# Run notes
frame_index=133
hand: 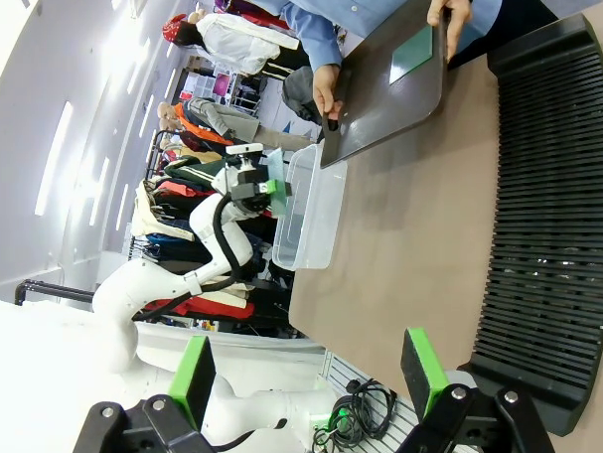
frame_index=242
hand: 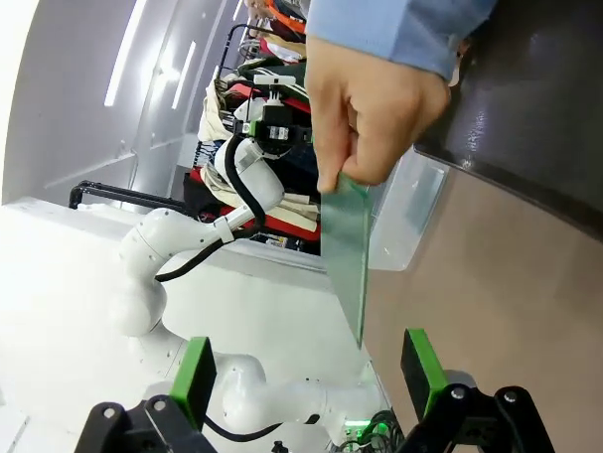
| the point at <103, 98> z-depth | 266 centimetres |
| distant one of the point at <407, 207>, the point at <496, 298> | the point at <407, 207> |
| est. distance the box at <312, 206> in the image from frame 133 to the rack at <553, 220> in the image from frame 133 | 58 centimetres |
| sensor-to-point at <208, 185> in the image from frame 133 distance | 193 centimetres |
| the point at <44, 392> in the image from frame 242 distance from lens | 202 centimetres |
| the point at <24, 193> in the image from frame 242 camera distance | 181 centimetres |
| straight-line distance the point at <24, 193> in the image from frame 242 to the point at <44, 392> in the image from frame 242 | 152 centimetres |
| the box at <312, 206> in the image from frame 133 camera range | 85 centimetres |
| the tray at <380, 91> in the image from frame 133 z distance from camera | 62 centimetres |
